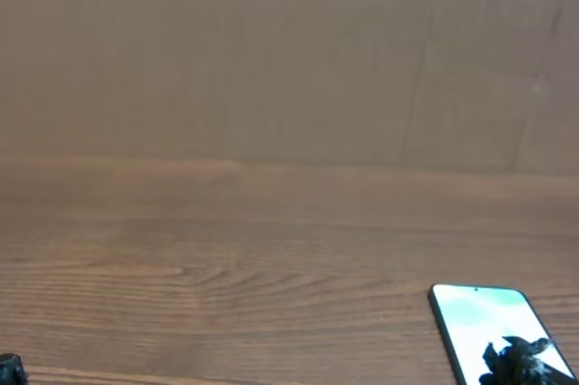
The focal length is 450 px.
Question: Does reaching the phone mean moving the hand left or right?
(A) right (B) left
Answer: A

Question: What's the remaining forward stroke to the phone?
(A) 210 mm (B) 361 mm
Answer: A

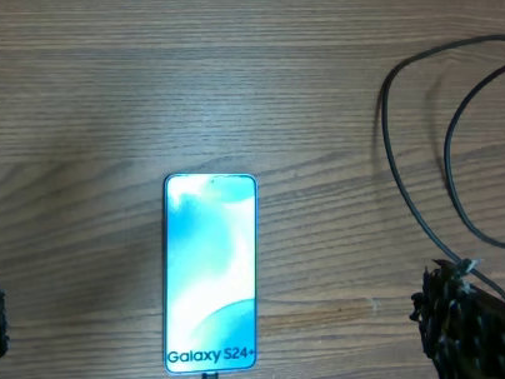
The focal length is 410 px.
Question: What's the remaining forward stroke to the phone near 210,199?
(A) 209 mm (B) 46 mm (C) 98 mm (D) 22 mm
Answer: A

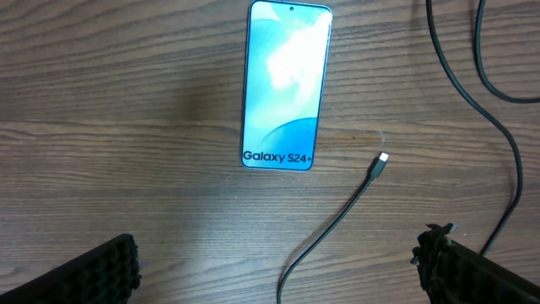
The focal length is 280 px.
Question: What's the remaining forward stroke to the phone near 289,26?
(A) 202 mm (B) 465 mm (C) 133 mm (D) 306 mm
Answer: A

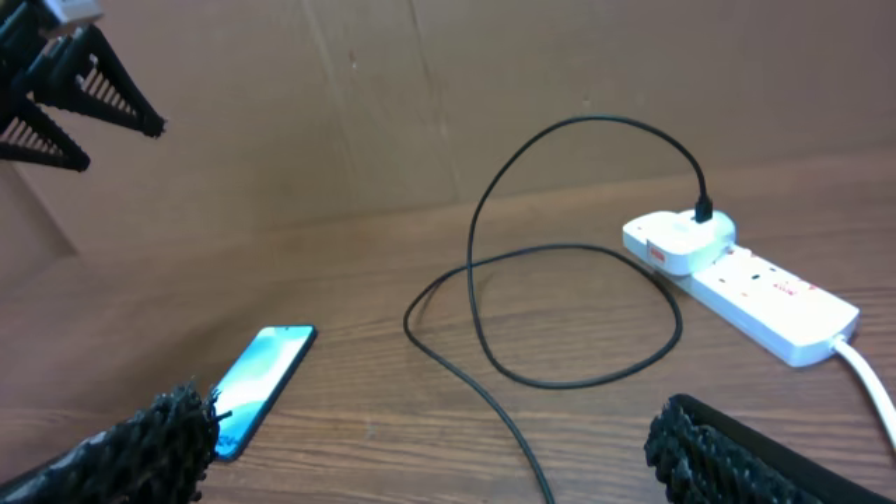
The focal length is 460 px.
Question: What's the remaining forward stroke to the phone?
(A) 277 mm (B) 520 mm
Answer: A

